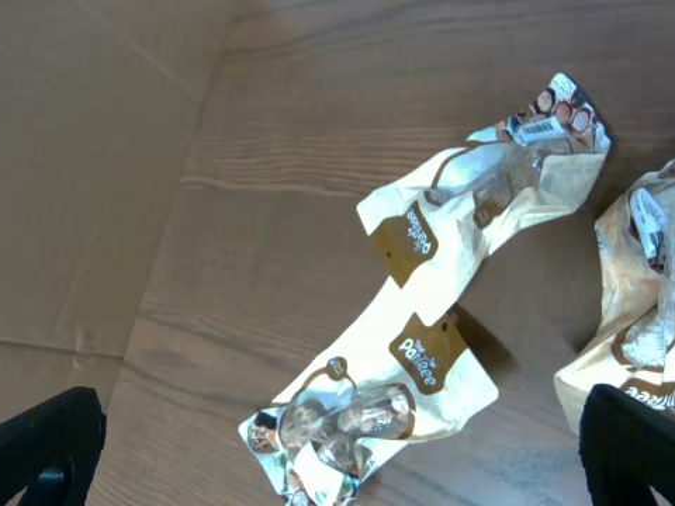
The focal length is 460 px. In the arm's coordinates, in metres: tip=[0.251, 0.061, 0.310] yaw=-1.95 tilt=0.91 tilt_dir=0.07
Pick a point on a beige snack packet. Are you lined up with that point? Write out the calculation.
Beige snack packet: at (672, 350)
Where the gripper would land if it went straight down: (513, 413)
Error right in the picture ~ 0.108 m
Error up in the picture ~ 0.039 m
Picture right, in the arm's axes = (cos(yaw), sin(yaw)) = (cos(-1.95), sin(-1.95)) = (-0.370, -0.929)
Picture up, in the arm's axes = (-sin(yaw), cos(yaw)) = (0.929, -0.370)
Move = error right * picture right + error up * picture up = 0.108 * (-0.370, -0.929) + 0.039 * (0.929, -0.370) = (-0.004, -0.115) m
New position = tip + move = (0.251, 0.061) + (-0.004, -0.115) = (0.247, -0.054) m
Distance to move = sqrt((-0.004)**2 + (-0.115)**2) = 0.115 m
Lined up (within 0.02 m)? 0.115 >= 0.02, so no
